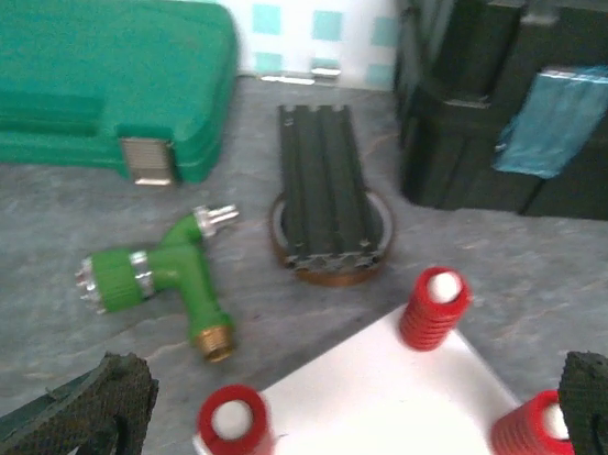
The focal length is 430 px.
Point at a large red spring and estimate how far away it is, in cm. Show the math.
Position in the image: (236, 439)
Edge pixels: (201, 439), (268, 425)
Span in the image = √((268 - 201)² + (439 - 425)²) = 68 px
True span ≈ 2.7 cm
Distance = focal length · true span / span in the image = 430 · 2.7 / 68 = 17.1 cm
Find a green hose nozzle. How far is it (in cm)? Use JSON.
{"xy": [117, 279], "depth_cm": 25.0}
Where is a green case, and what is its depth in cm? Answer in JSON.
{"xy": [114, 82], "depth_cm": 32.8}
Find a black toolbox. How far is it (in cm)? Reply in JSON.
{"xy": [478, 39], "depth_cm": 24.1}
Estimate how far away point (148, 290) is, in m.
0.263
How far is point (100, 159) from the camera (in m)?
0.318
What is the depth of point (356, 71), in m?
0.464
